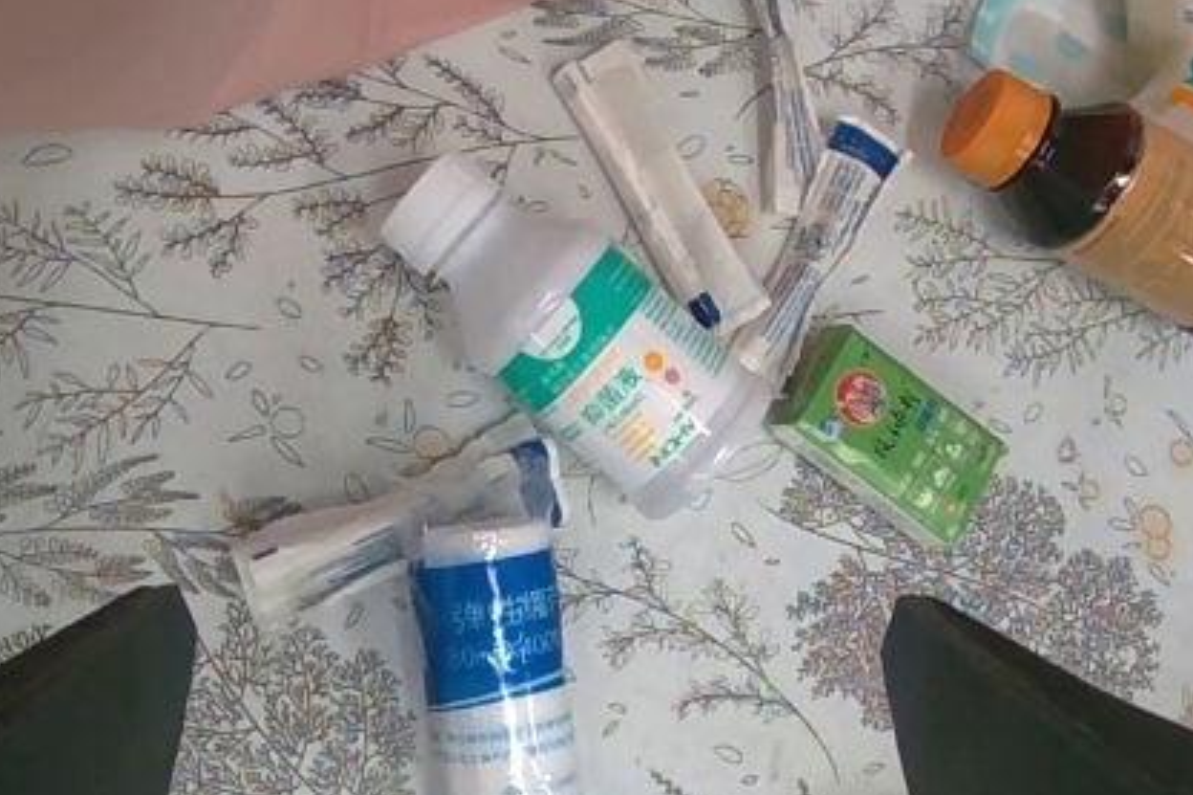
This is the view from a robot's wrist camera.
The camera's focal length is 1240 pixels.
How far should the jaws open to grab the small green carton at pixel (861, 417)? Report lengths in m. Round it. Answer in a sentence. The real width of the small green carton at pixel (861, 417) is roughly 0.04 meters.
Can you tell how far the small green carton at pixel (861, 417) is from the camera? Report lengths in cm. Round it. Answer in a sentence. The distance from the camera to the small green carton at pixel (861, 417) is 33 centimeters.
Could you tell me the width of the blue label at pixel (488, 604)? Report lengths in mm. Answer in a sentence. In reality, the blue label at pixel (488, 604) is 31 millimeters wide.
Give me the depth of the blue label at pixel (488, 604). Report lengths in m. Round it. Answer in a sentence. The blue label at pixel (488, 604) appears at a camera distance of 0.28 meters.
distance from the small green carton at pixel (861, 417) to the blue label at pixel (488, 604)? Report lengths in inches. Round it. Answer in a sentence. The vector from the small green carton at pixel (861, 417) to the blue label at pixel (488, 604) has a length of 5 inches.
